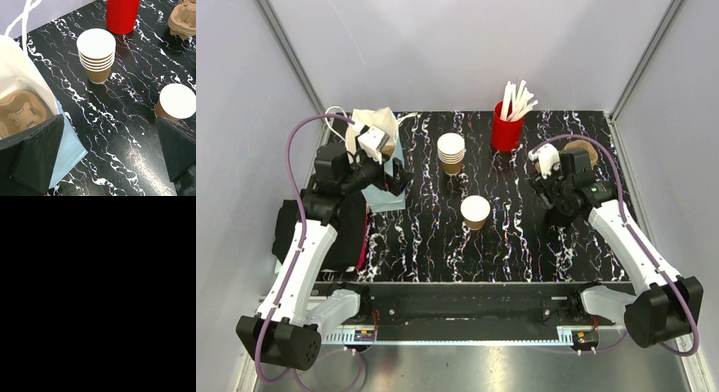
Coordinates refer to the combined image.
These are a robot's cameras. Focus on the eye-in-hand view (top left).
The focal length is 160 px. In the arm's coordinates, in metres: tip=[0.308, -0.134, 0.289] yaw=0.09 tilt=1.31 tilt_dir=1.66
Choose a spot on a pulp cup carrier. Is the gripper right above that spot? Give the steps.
Pulp cup carrier: at (16, 112)
Going straight down, the gripper lands at: (107, 154)
Error right in the picture ≈ -0.226 m
Error up in the picture ≈ 0.089 m
Picture right, in the arm's axes = (cos(yaw), sin(yaw)) = (cos(0.09), sin(0.09)) = (0.996, 0.090)
Picture up, in the arm's axes = (-sin(yaw), cos(yaw)) = (-0.090, 0.996)
Move = error right * picture right + error up * picture up = -0.226 * (0.996, 0.090) + 0.089 * (-0.090, 0.996) = (-0.233, 0.068) m
Target = tip + move = (0.308, -0.134) + (-0.233, 0.068) = (0.075, -0.066) m
Distance to move = sqrt((-0.233)^2 + 0.068^2) = 0.243 m
Lined up (within 0.02 m)? 0.243 >= 0.02, so no
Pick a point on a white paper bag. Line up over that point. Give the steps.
White paper bag: at (6, 78)
Going straight down, the gripper lands at: (107, 154)
Error right in the picture ≈ -0.209 m
Error up in the picture ≈ 0.126 m
Picture right, in the arm's axes = (cos(yaw), sin(yaw)) = (cos(0.09), sin(0.09)) = (0.996, 0.090)
Picture up, in the arm's axes = (-sin(yaw), cos(yaw)) = (-0.090, 0.996)
Move = error right * picture right + error up * picture up = -0.209 * (0.996, 0.090) + 0.126 * (-0.090, 0.996) = (-0.220, 0.107) m
Target = tip + move = (0.308, -0.134) + (-0.220, 0.107) = (0.088, -0.027) m
Distance to move = sqrt((-0.220)^2 + 0.107^2) = 0.245 m
Lined up to begin with (within 0.02 m)? 0.245 >= 0.02, so no
